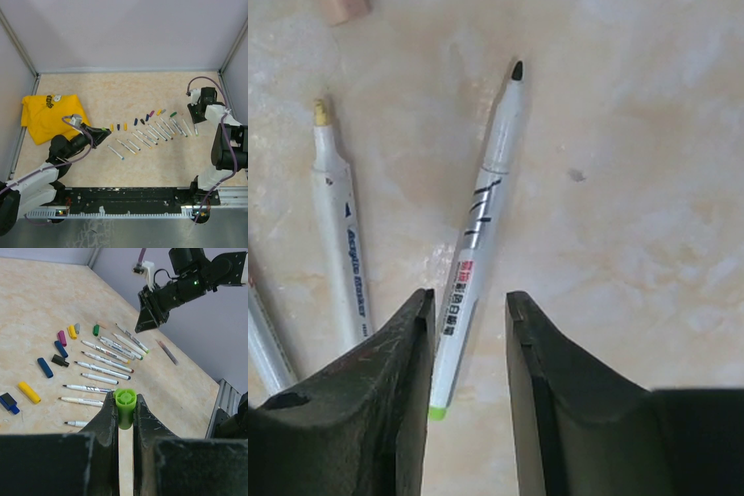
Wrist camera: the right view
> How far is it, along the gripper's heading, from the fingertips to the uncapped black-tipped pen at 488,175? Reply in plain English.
Around 40 millimetres forward.
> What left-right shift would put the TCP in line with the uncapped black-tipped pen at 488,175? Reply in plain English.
It comes to 5 millimetres right.
